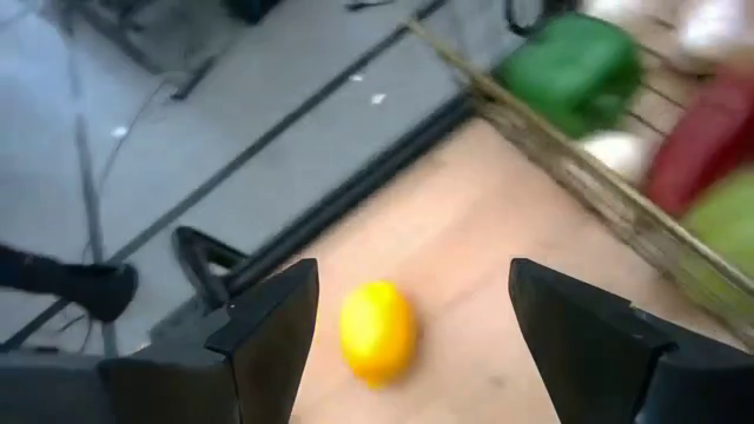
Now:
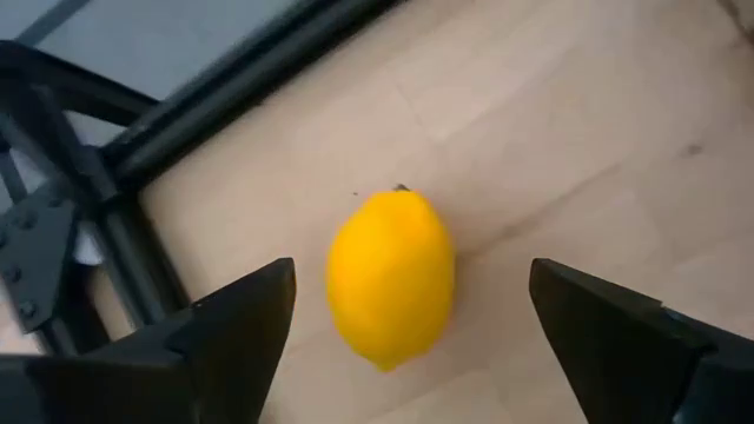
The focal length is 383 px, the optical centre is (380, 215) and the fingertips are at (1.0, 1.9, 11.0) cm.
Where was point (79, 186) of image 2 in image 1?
[210, 295]
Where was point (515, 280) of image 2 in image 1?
[453, 337]
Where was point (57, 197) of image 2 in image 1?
[197, 303]
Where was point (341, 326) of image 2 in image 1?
[347, 357]
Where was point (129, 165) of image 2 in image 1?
[235, 284]
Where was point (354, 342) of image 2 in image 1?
[354, 365]
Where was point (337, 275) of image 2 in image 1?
[345, 326]
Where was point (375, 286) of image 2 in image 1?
[363, 329]
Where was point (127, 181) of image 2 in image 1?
[233, 294]
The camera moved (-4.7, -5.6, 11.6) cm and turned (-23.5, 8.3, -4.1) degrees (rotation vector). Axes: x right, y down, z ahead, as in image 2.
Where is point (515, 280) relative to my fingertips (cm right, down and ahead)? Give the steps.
Same point in image 1: (453, 337)
Lens distortion: small
Corrected for the turn = (453, 337) rotated by (23.5, -8.3, 4.1) degrees = (391, 178)
Disparity in x = 391 - 515 = -124 px
Pixels from centre = 391 - 380 = 11 px
Depth = (focal length * move right - pixels from centre * move ahead) / disparity = (383 * (-4.7) - 11 * 11.6) / (-124) = (-1800.1 - 127.6) / (-124) = -1927.7 / (-124) = 15.5 cm
Right of the camera = (x - centre x) * depth / focal length = (515 - 380) * 15.5 / 383 = 5.5 cm
Down from the camera = (y - centre y) * depth / focal length = (280 - 215) * 15.5 / 383 = 2.6 cm
From the fingertips = (right, down, depth) - fingertips = (5.5, 2.6, 15.5) - (1.0, 1.9, 11.0) = (4.5, 0.7, 4.5) cm
Is that point where the fingertips would close? no
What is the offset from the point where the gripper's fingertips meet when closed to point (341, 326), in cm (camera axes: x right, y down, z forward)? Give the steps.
Same point in image 1: (347, 357)
Lens distortion: small
Corrected for the turn = (347, 357) rotated by (23.5, -8.3, 4.1) degrees = (289, 191)
Disparity in y = 191 - 326 = -135 px
Pixels from centre = 191 - 215 = -24 px
Depth = (focal length * move down - pixels from centre * move ahead) / disparity = (383 * (-5.6) - (-24) * 11.6) / (-135) = (-2144.8 - (-278.4)) / (-135) = -1866.4 / (-135) = 13.8 cm
Right of the camera = (x - centre x) * depth / focal length = (341 - 380) * 13.8 / 383 = -1.4 cm
Down from the camera = (y - centre y) * depth / focal length = (326 - 215) * 13.8 / 383 = 4.0 cm
From the fingertips = (right, down, depth) - fingertips = (-1.4, 4.0, 13.8) - (1.0, 1.9, 11.0) = (-2.4, 2.1, 2.8) cm
Is that point where the fingertips would close? no
